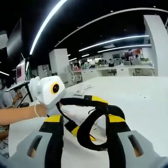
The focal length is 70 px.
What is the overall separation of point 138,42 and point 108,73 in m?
3.372

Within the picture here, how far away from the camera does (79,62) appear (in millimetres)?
5061

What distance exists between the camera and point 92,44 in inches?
174.30

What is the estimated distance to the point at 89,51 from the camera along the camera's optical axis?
5072mm

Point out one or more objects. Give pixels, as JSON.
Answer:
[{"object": "desk", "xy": [155, 101]}]

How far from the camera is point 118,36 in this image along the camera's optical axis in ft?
11.222

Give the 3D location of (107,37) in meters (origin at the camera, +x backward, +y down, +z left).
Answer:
(-3.733, -2.875, -1.422)

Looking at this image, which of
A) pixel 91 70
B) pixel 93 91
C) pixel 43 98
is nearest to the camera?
pixel 43 98

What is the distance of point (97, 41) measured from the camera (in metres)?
4.210

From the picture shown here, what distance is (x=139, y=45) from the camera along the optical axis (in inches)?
127.32

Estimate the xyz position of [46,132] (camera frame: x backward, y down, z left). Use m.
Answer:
(-0.061, 0.053, 0.042)

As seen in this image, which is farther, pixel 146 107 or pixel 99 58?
pixel 99 58

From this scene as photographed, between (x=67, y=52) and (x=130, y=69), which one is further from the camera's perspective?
(x=67, y=52)

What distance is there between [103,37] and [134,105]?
472.1 centimetres

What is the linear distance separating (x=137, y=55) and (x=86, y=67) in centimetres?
342.6

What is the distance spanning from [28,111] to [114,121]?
0.818 feet

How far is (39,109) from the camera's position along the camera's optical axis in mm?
191

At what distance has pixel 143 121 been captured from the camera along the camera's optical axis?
0.523ft
